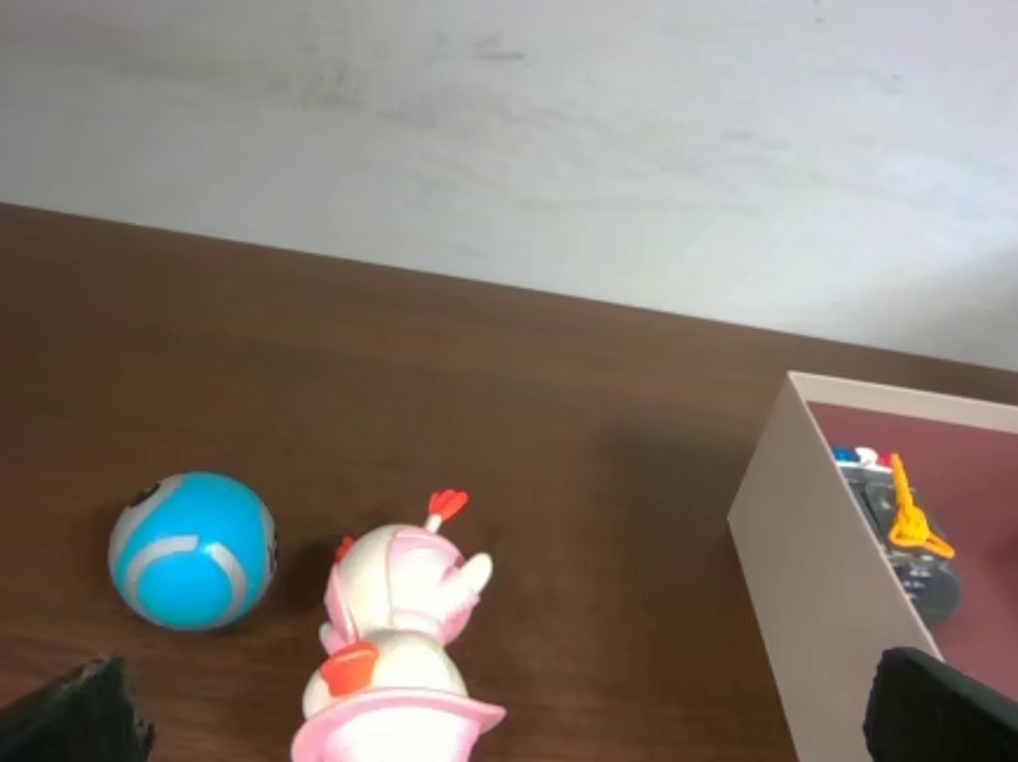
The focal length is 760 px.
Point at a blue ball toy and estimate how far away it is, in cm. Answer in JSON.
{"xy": [195, 535], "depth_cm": 26.5}
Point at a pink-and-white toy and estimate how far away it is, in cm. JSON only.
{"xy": [395, 725], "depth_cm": 22.7}
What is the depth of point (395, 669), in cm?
23.7
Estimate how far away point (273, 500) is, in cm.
36.7
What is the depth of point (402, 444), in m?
0.421
